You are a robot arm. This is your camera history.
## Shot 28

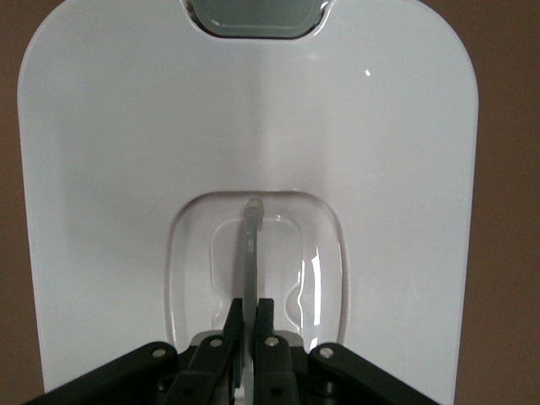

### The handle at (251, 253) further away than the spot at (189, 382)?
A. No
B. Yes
B

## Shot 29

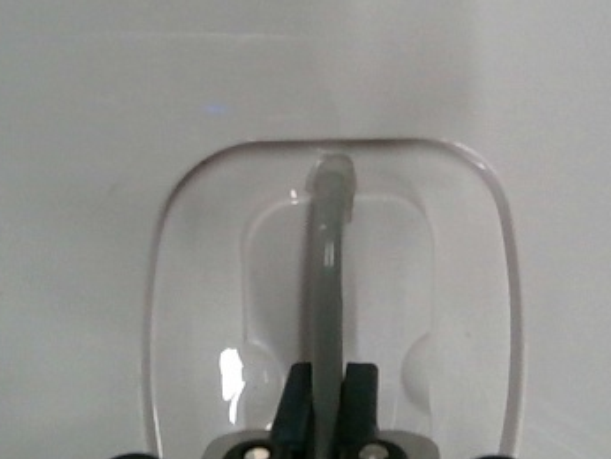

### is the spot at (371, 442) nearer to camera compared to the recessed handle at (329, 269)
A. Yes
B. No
A

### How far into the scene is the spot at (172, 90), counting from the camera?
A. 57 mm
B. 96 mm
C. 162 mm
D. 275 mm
C

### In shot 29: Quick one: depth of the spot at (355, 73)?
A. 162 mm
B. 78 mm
A

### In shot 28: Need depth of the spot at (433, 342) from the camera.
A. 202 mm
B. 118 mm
A

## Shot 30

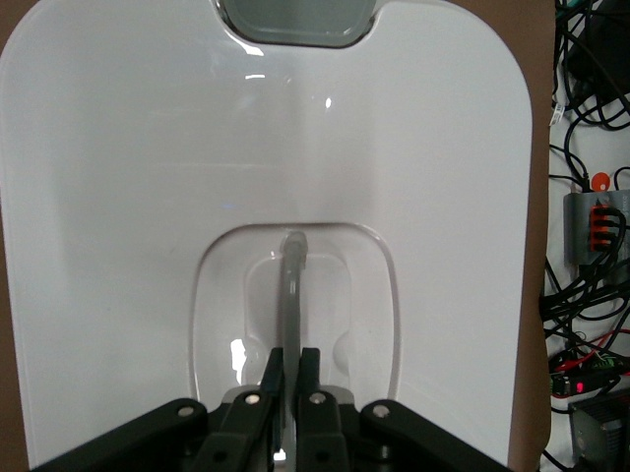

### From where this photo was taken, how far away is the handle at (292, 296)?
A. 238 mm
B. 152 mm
B

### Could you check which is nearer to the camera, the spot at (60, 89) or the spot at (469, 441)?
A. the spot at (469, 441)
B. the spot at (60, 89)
B

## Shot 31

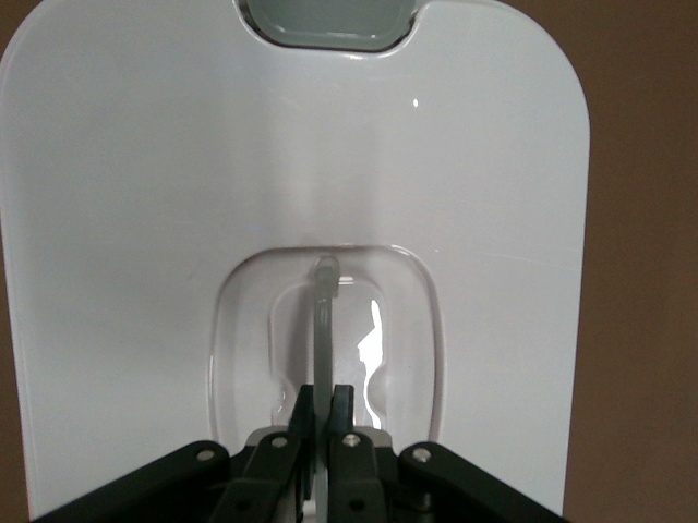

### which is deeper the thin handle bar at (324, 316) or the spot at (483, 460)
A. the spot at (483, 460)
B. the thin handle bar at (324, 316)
A

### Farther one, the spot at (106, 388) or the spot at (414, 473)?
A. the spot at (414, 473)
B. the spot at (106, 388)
B

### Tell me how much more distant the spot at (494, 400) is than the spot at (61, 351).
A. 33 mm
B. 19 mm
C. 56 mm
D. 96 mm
A

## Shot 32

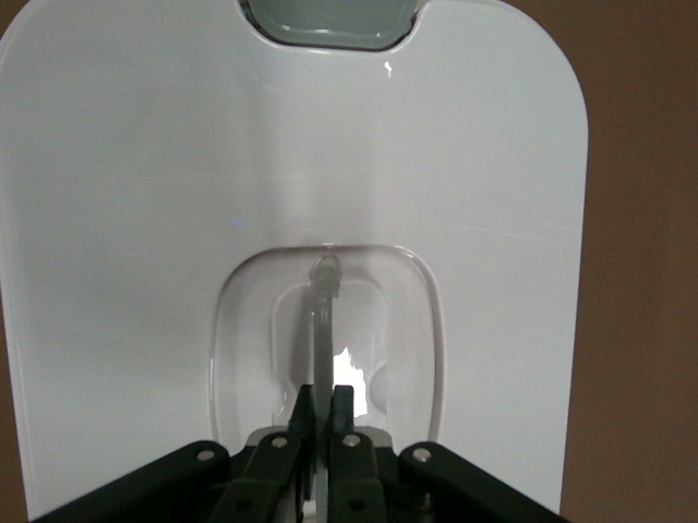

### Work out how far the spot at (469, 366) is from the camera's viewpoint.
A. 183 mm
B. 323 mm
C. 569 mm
A

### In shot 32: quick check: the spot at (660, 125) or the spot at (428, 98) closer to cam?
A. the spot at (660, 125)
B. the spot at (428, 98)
B

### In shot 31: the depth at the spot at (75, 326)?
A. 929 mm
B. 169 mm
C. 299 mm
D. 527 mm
B

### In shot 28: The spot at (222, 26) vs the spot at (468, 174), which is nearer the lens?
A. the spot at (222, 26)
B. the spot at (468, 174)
A

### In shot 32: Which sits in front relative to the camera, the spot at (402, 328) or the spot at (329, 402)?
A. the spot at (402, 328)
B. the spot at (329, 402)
B

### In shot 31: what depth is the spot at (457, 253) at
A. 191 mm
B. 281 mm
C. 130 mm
A

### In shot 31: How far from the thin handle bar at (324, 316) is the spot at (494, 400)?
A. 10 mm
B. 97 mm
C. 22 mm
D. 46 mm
B

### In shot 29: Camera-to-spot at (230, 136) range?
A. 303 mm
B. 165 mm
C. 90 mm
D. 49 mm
B

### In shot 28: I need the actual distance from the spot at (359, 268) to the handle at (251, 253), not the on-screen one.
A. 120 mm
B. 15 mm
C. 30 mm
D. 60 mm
D

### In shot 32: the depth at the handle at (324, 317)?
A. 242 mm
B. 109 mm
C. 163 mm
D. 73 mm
C

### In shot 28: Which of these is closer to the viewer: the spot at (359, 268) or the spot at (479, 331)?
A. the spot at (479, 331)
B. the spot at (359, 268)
B

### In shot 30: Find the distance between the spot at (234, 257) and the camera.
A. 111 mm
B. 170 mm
B

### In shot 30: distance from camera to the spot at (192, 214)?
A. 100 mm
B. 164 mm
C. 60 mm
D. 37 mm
B

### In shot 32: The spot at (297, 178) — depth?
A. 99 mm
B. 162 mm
B

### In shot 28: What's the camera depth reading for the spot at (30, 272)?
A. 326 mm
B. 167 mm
B

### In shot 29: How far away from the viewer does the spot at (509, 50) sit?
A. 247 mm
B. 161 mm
B

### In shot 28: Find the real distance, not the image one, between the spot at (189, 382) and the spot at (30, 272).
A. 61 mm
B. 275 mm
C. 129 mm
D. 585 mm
C

